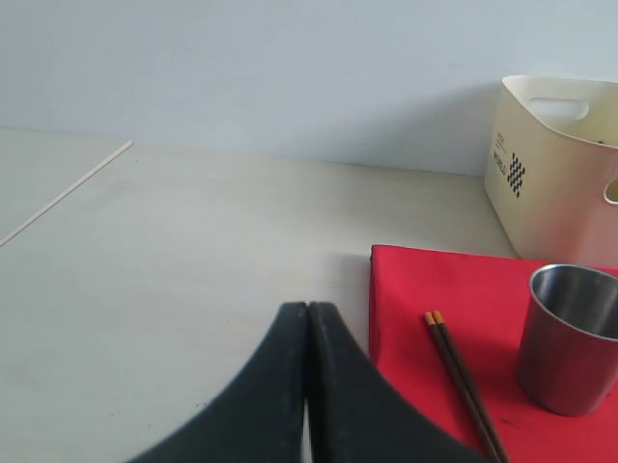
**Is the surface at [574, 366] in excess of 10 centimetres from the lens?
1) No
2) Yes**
2

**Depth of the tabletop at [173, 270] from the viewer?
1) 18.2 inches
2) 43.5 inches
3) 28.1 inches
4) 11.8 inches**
1

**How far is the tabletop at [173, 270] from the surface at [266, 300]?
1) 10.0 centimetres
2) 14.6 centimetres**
1

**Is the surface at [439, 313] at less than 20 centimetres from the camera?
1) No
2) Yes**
1

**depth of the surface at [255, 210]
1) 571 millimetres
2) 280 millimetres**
1

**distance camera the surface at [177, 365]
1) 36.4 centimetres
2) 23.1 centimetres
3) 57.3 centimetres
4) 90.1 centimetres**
1

